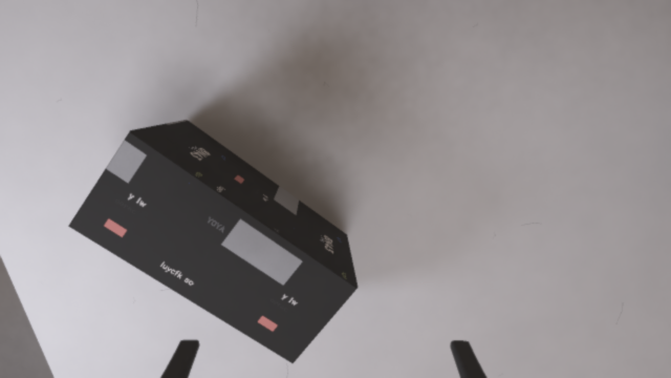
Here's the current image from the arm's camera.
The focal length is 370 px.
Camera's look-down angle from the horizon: 75 deg
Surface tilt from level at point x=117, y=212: 0 deg
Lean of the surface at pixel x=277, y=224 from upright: 0 deg
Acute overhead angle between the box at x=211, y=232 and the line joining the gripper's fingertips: 37 deg
